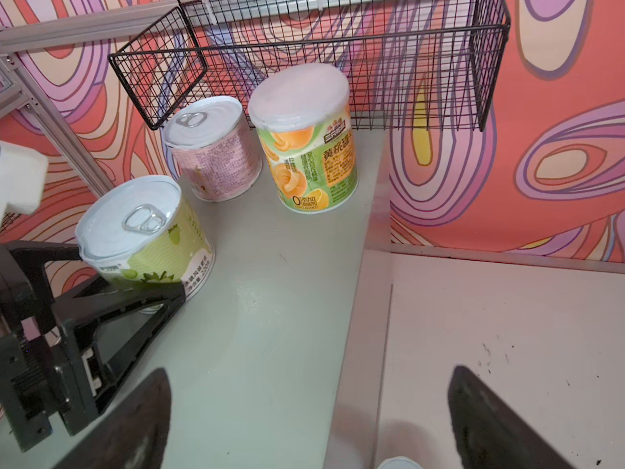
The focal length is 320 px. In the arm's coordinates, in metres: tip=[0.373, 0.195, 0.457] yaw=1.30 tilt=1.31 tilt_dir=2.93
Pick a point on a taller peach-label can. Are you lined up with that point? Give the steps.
Taller peach-label can: pixel (306, 138)
Going straight down, the gripper lands: below the image
Gap right in the image ≈ 0.000 m
Gap up in the image ≈ 0.157 m
Image right, in the arm's axes = (cos(yaw), sin(yaw)) = (cos(1.30), sin(1.30)) = (0.267, 0.964)
Image up, in the arm's axes = (-sin(yaw), cos(yaw)) = (-0.964, 0.267)
Move = gap right × image right + gap up × image up = 0.000 × (0.267, 0.964) + 0.157 × (-0.964, 0.267) = (-0.151, 0.042) m
Goal = tip + move = (0.373, 0.195) + (-0.151, 0.042) = (0.222, 0.237) m
Length of the move = √((-0.151)² + 0.042²) = 0.157 m
Lined up (within 0.02 m)? 0.157 ≥ 0.02, so no
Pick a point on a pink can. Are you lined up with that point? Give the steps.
Pink can: pixel (212, 148)
Going straight down, the gripper lands: below the image
Gap right in the image ≈ -0.083 m
Gap up in the image ≈ 0.194 m
Image right, in the arm's axes = (cos(yaw), sin(yaw)) = (cos(1.30), sin(1.30)) = (0.267, 0.964)
Image up, in the arm's axes = (-sin(yaw), cos(yaw)) = (-0.964, 0.267)
Move = gap right × image right + gap up × image up = -0.083 × (0.267, 0.964) + 0.194 × (-0.964, 0.267) = (-0.209, -0.028) m
Goal = tip + move = (0.373, 0.195) + (-0.209, -0.028) = (0.164, 0.167) m
Length of the move = √((-0.209)² + (-0.028)²) = 0.211 m
Lined up (within 0.02 m)? 0.211 ≥ 0.02, so no
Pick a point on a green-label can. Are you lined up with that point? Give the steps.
Green-label can: pixel (146, 237)
Going straight down, the gripper lands: below the image
Gap right in the image ≈ -0.106 m
Gap up in the image ≈ 0.102 m
Image right, in the arm's axes = (cos(yaw), sin(yaw)) = (cos(1.30), sin(1.30)) = (0.267, 0.964)
Image up, in the arm's axes = (-sin(yaw), cos(yaw)) = (-0.964, 0.267)
Move = gap right × image right + gap up × image up = -0.106 × (0.267, 0.964) + 0.102 × (-0.964, 0.267) = (-0.127, -0.075) m
Goal = tip + move = (0.373, 0.195) + (-0.127, -0.075) = (0.246, 0.120) m
Length of the move = √((-0.127)² + (-0.075)²) = 0.147 m
Lined up (within 0.02 m)? 0.147 ≥ 0.02, so no
